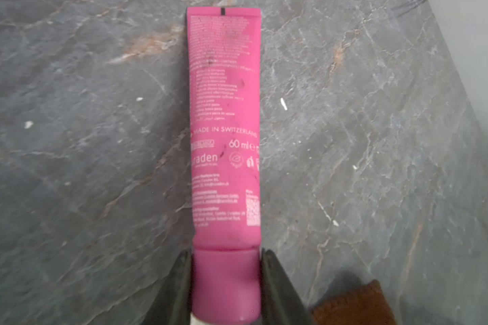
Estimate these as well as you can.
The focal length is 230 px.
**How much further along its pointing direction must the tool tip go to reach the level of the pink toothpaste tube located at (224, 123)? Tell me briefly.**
Looks like 3.2 cm.

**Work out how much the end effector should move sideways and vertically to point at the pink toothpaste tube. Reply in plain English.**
Needs 0.1 cm left and 4.4 cm up to point at the pink toothpaste tube.

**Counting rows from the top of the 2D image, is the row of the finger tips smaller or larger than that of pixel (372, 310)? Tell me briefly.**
The row number is smaller for the finger tips.

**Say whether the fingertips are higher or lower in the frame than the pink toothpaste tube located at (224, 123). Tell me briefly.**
In the frame, the fingertips appear lower than the pink toothpaste tube located at (224, 123).

